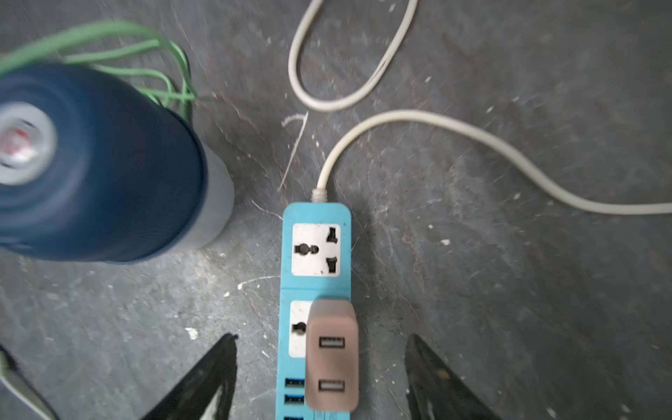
Compared with the jaws, the blue power strip seen at (302, 289) is off to the left.
The forward offset of the blue power strip seen at (302, 289) from the gripper's fingertips along the gripper's pointing direction is 2 inches.
